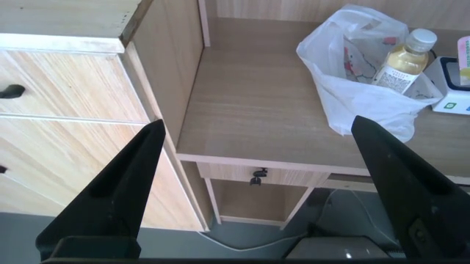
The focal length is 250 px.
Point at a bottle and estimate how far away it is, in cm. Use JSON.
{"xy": [405, 63], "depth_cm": 40.6}
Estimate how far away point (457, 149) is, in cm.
46.8
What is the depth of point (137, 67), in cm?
29.5
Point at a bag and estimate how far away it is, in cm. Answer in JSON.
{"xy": [345, 48], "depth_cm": 59.2}
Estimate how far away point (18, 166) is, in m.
0.550
